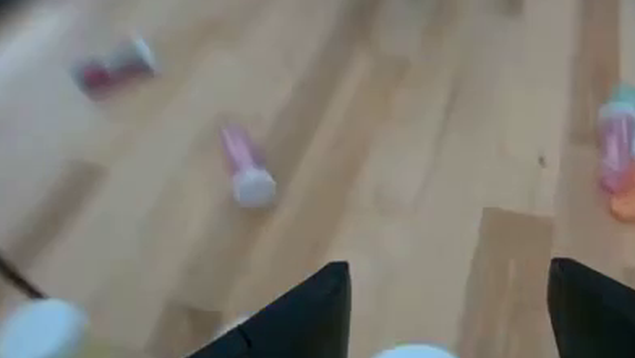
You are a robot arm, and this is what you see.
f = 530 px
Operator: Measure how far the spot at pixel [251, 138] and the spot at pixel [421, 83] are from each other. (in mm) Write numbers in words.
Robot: One hundred forty-four millimetres.
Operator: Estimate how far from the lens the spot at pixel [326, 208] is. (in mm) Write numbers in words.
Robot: Three hundred fifty-six millimetres.
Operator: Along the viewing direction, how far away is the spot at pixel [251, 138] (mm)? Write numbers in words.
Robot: Four hundred nine millimetres.
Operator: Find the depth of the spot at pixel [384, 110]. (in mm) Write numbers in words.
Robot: Four hundred eleven millimetres.
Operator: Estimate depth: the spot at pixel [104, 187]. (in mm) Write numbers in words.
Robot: Three hundred ninety-six millimetres.
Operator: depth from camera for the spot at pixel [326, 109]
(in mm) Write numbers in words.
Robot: Four hundred twenty-one millimetres.
